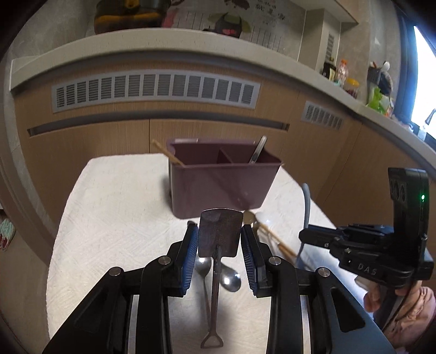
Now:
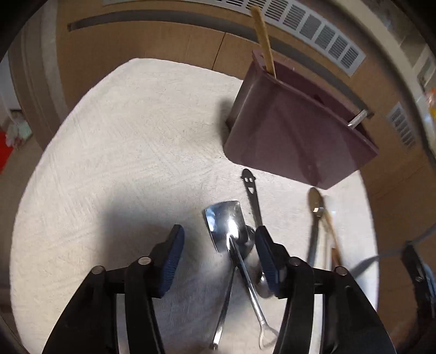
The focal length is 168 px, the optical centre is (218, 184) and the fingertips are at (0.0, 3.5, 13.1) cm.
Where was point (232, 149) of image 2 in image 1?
[177, 210]
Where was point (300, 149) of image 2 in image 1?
[227, 190]
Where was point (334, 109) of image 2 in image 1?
[234, 158]
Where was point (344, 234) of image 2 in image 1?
[286, 231]
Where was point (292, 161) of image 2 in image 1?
[224, 200]
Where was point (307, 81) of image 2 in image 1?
[210, 144]
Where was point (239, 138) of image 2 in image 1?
[177, 203]
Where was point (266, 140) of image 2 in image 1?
[197, 196]
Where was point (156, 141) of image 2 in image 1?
[129, 221]
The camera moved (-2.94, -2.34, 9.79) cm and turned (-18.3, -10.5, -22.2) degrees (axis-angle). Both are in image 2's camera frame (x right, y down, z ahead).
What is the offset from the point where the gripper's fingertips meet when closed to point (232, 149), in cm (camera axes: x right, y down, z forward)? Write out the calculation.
Match in image 1: (177, 210)
Lens distortion: too large to triangulate
Depth by eye ~ 17.3 cm
Right of the camera = (x - centre x) * depth / focal length = (232 - 218) * 17.3 / 168 = 1.4 cm
Down from the camera = (y - centre y) * depth / focal length = (149 - 184) * 17.3 / 168 = -3.6 cm
Offset = (right, down, depth) - fingertips = (1.4, -3.6, 17.3) - (0.0, 3.5, 13.1) = (1.4, -7.1, 4.2) cm
Between the fingers? no
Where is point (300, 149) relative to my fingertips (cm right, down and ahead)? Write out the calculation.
Match in image 1: (227, 190)
Lens distortion: too large to triangulate
Depth by eye ~ 15.4 cm
Right of the camera ~ 8.3 cm
Down from the camera ~ -3.5 cm
Offset = (right, down, depth) - fingertips = (8.3, -3.5, 15.4) - (0.0, 3.5, 13.1) = (8.3, -7.0, 2.3) cm
Between the fingers? no
